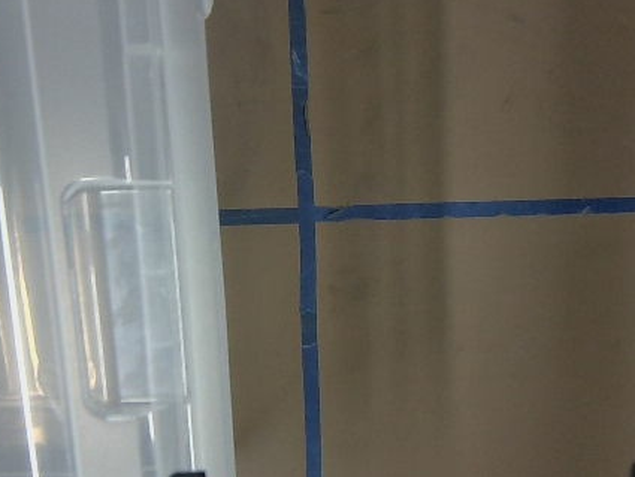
what is distance of pixel [384, 90] to the camera
[A] 21 cm
[B] 41 cm
[C] 80 cm
[B] 41 cm
Which of the two, pixel [298, 11] or pixel [363, 467], is further from the camera?
[A] pixel [363, 467]
[B] pixel [298, 11]
[A] pixel [363, 467]
How far does the camera sit from pixel [437, 310]?
[A] 67 cm
[B] 101 cm
[C] 44 cm
[D] 153 cm
[C] 44 cm
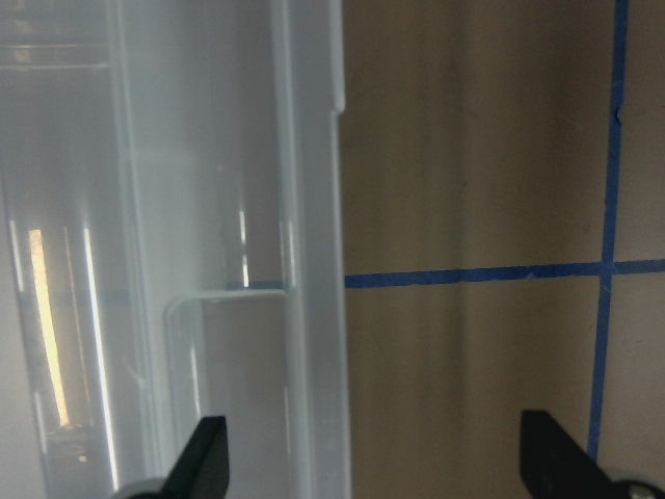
what is distance of pixel [334, 126] to the camera
[A] 32 cm
[B] 15 cm
[A] 32 cm
Which of the two, pixel [582, 68] or pixel [101, 21], is further from the camera?
[A] pixel [101, 21]
[B] pixel [582, 68]
[B] pixel [582, 68]
How far does the camera sit from pixel [384, 428]?
[A] 24 cm
[B] 89 cm
[C] 57 cm
[D] 37 cm
[D] 37 cm
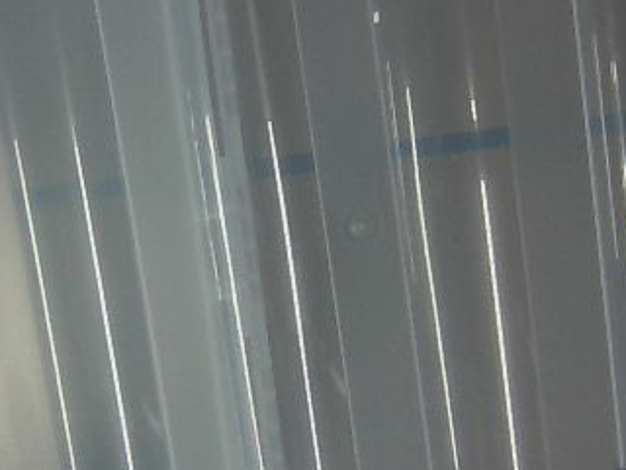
what is distance of pixel [312, 459] to the camera
[A] 25 cm
[B] 103 cm
[C] 51 cm
[D] 209 cm
[C] 51 cm
How far does the camera sit from pixel [22, 208]?
[A] 46 cm
[B] 70 cm
[A] 46 cm
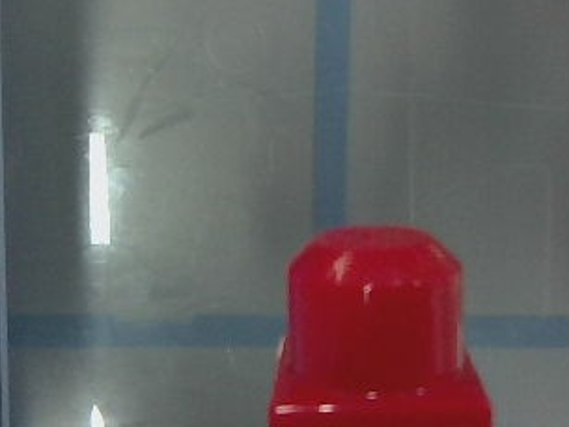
what is distance of pixel [267, 110] to the camera
[A] 25 cm
[B] 11 cm
[A] 25 cm
How far does the camera sit from pixel [56, 192]?
[A] 14 cm
[B] 25 cm
[B] 25 cm
